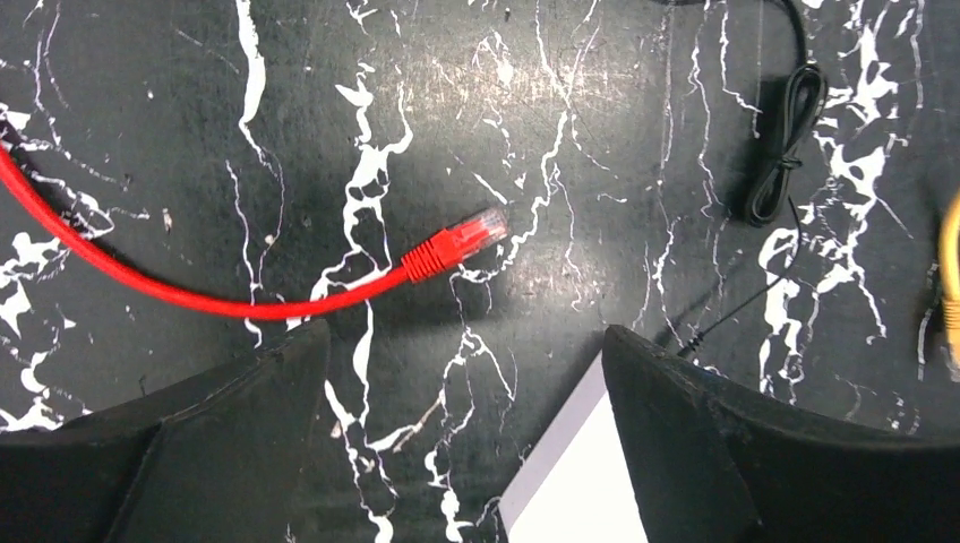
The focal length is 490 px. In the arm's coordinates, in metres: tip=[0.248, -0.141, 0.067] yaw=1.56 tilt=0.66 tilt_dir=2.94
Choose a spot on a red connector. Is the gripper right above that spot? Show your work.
Red connector: at (457, 242)
Going straight down, the gripper lands at: (444, 286)
Error right in the image ≈ 0.005 m
Error up in the image ≈ 0.020 m
Image right, in the arm's axes = (cos(yaw), sin(yaw)) = (cos(1.56), sin(1.56)) = (0.011, 1.000)
Image up, in the arm's axes = (-sin(yaw), cos(yaw)) = (-1.000, 0.011)
Move = error right * image right + error up * image up = 0.005 * (0.011, 1.000) + 0.020 * (-1.000, 0.011) = (-0.020, 0.005) m
New position = tip + move = (0.248, -0.141) + (-0.020, 0.005) = (0.228, -0.136) m
Distance to move = sqrt((-0.020)^2 + 0.005^2) = 0.021 m
Lined up (within 0.02 m)? 0.021 >= 0.02, so no
